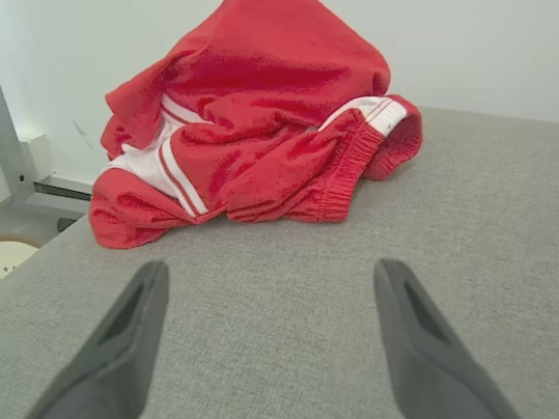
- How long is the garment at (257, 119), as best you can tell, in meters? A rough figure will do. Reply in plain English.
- Tip to tip, the garment at (257, 119) measures about 0.23 m.
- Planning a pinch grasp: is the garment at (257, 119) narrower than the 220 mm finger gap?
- Yes
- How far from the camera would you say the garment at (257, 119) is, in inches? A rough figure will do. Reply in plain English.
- Looking through the camera, the garment at (257, 119) is about 13 in away.
